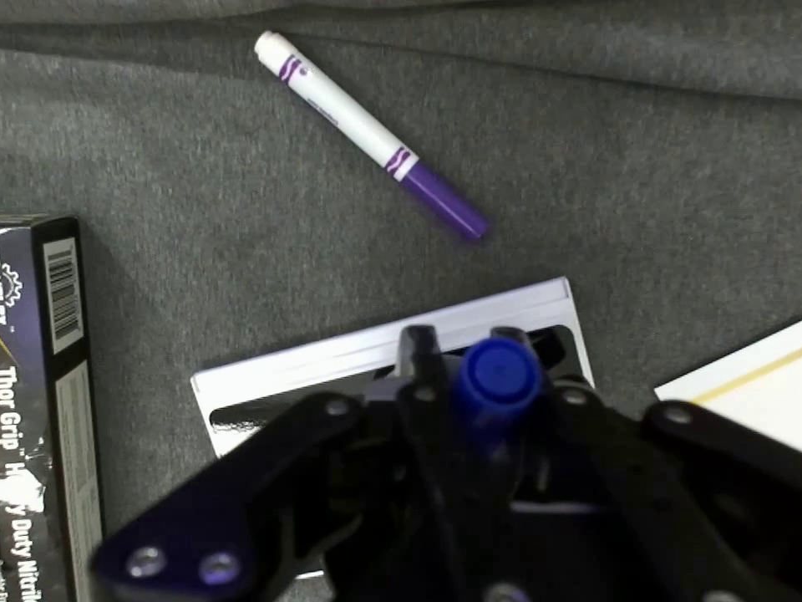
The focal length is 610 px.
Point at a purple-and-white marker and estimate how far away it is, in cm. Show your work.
Pixel: (359, 125)
Edges: (259, 37), (483, 235)
Size in the image = √((483 − 259)² + (235 − 37)²) = 299 px
Actual size ≈ 13.7 cm
Distance from the camera = focal length × actual size ÷ size in the image = 610 × 13.7 ÷ 299 = 27.9 cm
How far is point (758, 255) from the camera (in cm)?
27.2
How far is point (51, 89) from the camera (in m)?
0.31
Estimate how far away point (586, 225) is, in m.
0.28
